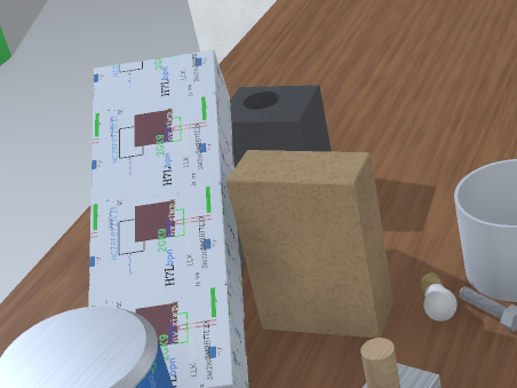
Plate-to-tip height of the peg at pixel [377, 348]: 32 mm
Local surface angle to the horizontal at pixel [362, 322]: 90°
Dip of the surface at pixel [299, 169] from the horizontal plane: 0°
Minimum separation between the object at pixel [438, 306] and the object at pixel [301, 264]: 18 mm
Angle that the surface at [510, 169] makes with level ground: 88°
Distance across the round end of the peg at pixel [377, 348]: 17 mm
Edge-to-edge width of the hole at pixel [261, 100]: 26 mm
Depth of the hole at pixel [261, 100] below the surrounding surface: 9 mm
